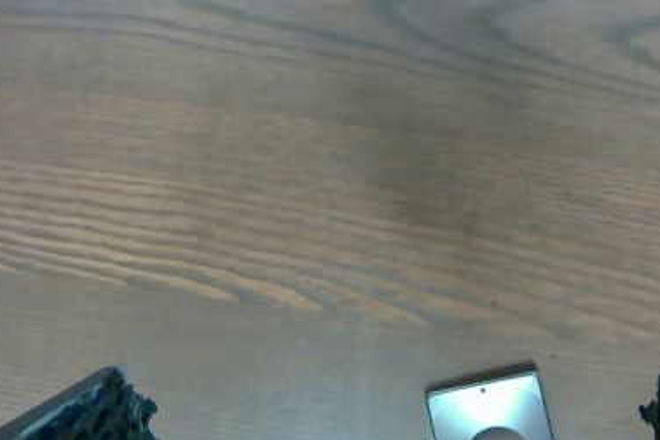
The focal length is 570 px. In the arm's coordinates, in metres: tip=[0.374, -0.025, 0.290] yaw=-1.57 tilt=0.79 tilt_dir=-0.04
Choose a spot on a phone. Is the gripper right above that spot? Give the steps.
Phone: at (489, 421)
Going straight down, the gripper lands at: (390, 400)
Offset right in the image ≈ 0.064 m
Offset up in the image ≈ -0.013 m
Image right, in the arm's axes = (cos(yaw), sin(yaw)) = (cos(-1.57), sin(-1.57)) = (0.001, -1.000)
Image up, in the arm's axes = (-sin(yaw), cos(yaw)) = (1.000, 0.001)
Move = offset right · image right + offset up · image up = 0.064 · (0.001, -1.000) + (-0.013) · (1.000, 0.001) = (-0.013, -0.064) m
Goal = tip + move = (0.374, -0.025) + (-0.013, -0.064) = (0.361, -0.089) m
Length of the move = √((-0.013)² + (-0.064)²) = 0.065 m
Lined up (within 0.02 m)? 0.065 ≥ 0.02, so no
